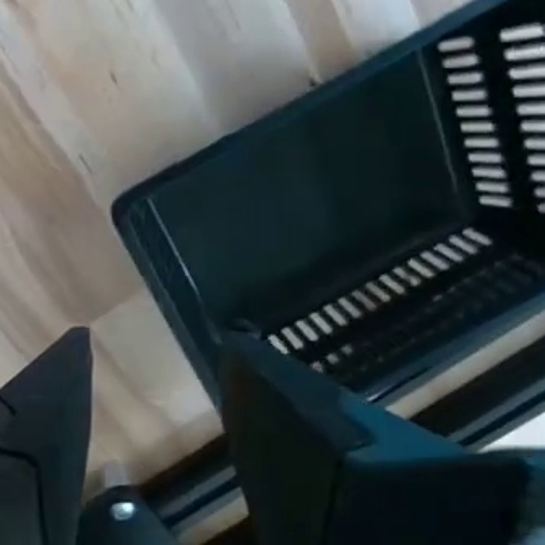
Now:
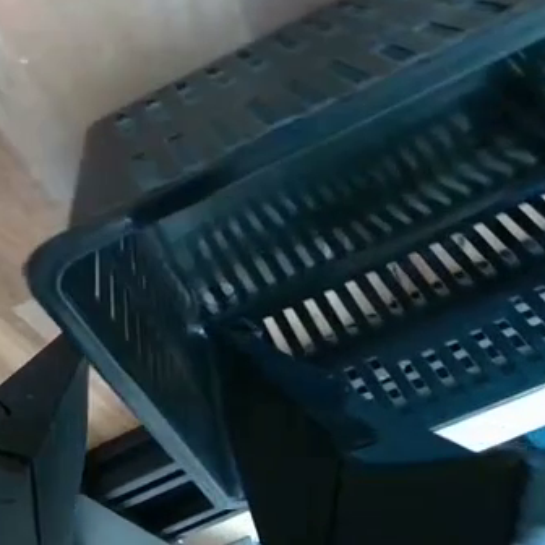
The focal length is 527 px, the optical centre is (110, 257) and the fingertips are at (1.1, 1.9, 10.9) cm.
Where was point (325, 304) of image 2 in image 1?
[310, 322]
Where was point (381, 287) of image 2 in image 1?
[350, 307]
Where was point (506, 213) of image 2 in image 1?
[427, 251]
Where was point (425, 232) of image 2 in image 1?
[374, 262]
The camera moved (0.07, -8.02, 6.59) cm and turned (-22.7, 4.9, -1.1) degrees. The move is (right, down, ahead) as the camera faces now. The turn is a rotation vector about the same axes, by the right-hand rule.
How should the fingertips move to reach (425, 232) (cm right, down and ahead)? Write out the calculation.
Match in image 1: (374, 262)
Lens distortion: small
With the camera's turn undone = (374, 262) rotated by (22.7, -4.9, 1.1) degrees = (339, 52)
Parallax in y = 52 - 232 = -180 px
Pixels from centre = 52 - 257 = -205 px
Depth = (focal length * move down - pixels from centre * move ahead) / parallax = (527 * (-8.02) - (-205) * 6.59) / (-180) = (-4226.54 - (-1350.95)) / (-180) = -2875.59 / (-180) = 16.0 cm
Right of the camera = (x - centre x) * depth / focal length = (425 - 110) * 16.0 / 527 = 9.6 cm
Down from the camera = (y - centre y) * depth / focal length = (232 - 257) * 16.0 / 527 = -0.8 cm
From the fingertips = (right, down, depth) - fingertips = (9.6, -0.8, 16.0) - (1.1, 1.9, 10.9) = (8.5, -2.7, 5.1) cm
Would closing now pinch that exact spot? no
